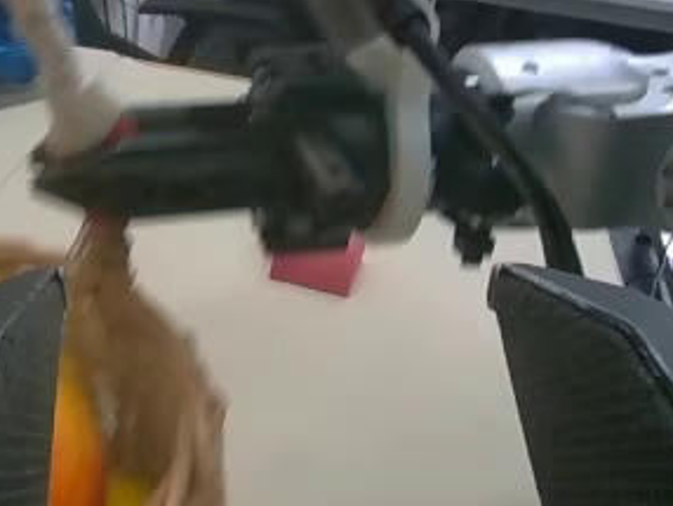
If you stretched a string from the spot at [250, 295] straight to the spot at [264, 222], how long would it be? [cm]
Around 23.3 centimetres.
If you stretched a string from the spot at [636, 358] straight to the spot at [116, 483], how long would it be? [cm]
Around 24.1 centimetres.
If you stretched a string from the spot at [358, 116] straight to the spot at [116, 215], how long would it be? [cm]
Around 7.5 centimetres.
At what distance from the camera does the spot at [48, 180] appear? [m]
0.255 metres, roughly.
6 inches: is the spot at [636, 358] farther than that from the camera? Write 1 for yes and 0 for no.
0
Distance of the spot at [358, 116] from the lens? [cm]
Estimated at 27.1 centimetres.
